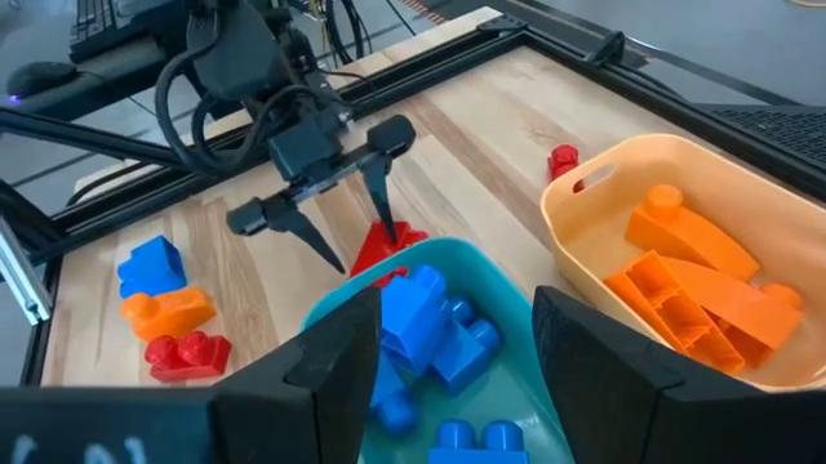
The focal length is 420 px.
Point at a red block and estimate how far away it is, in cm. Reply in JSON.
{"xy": [185, 360], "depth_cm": 36.8}
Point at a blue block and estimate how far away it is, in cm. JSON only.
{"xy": [150, 272], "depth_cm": 44.1}
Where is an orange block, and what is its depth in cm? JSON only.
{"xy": [168, 315], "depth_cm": 39.0}
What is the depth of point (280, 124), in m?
0.35
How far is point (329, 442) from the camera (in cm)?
6.6
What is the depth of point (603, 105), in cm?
52.5
